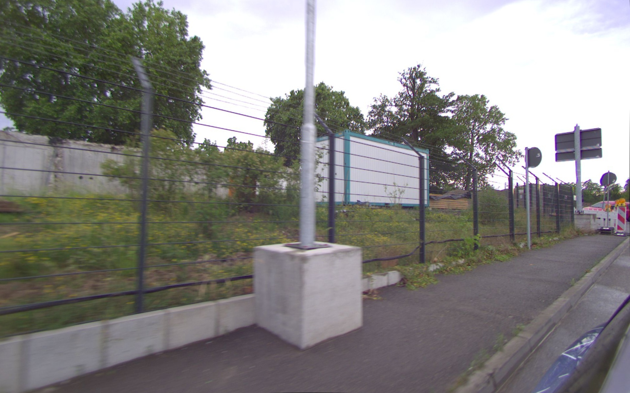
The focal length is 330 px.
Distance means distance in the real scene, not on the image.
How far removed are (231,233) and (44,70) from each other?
136 inches

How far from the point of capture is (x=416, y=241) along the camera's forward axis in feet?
22.7

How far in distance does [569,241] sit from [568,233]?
7.79 ft

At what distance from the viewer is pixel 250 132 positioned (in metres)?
3.87

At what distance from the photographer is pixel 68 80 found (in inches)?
107

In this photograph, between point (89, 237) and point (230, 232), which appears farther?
point (230, 232)

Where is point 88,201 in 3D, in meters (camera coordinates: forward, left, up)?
(6.39, 4.37, -0.17)

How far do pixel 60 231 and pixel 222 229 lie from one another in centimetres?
265

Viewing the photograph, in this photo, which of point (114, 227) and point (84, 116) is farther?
point (84, 116)

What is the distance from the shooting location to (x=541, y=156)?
939cm

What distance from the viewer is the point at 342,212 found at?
10.1 metres

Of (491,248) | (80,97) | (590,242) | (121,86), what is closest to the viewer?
(80,97)

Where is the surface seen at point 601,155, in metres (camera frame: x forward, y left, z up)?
(15.84, -14.16, 1.77)

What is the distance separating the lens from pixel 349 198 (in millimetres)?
12384

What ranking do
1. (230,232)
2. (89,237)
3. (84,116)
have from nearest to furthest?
(89,237) < (230,232) < (84,116)

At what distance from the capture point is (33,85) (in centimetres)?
246

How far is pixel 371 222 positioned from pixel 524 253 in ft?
13.3

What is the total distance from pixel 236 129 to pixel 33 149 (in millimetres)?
15115

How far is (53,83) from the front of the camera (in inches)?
103

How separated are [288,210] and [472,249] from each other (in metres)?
4.46

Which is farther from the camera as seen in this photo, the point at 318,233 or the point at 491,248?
the point at 491,248

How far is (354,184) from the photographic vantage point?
498 inches

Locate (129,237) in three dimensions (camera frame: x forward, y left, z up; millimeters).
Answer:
(4595, 2562, -604)
